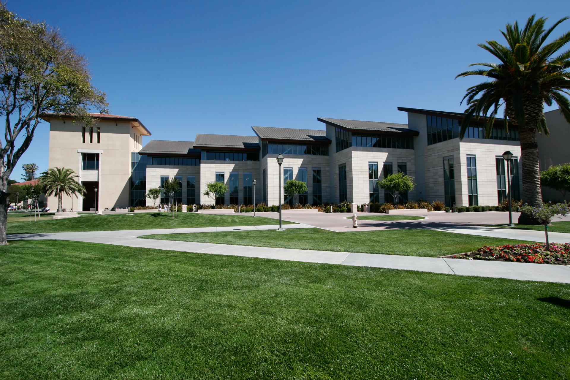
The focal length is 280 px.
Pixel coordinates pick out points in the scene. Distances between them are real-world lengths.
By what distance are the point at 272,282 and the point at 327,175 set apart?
126 ft

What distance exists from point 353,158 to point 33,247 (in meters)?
32.6

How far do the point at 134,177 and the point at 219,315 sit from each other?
4977cm

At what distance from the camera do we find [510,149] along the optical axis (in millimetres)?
35438

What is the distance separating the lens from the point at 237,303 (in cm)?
464

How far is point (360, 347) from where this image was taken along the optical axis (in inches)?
129

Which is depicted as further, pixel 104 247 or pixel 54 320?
pixel 104 247

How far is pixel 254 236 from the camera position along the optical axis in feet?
45.6

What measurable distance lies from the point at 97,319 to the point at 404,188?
32863 mm

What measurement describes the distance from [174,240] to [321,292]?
9.62 meters

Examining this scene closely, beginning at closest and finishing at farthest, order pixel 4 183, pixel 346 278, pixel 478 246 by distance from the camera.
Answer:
1. pixel 346 278
2. pixel 478 246
3. pixel 4 183

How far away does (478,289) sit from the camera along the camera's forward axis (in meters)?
5.28

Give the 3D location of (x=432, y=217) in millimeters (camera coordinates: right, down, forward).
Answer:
(14134, 2594, 26828)

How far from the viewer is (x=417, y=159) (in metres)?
38.9

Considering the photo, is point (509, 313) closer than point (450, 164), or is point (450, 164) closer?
point (509, 313)

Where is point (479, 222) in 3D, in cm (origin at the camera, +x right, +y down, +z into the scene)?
(1338, 226, 1938)

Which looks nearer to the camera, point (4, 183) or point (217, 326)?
point (217, 326)

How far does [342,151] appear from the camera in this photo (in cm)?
3938

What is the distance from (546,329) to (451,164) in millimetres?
34492

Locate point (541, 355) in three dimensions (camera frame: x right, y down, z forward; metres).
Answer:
(2.84, 1.83, 3.11)

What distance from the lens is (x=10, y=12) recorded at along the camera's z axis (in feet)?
35.8

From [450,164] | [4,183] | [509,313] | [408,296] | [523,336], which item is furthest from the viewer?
[450,164]

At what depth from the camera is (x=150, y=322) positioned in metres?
4.00
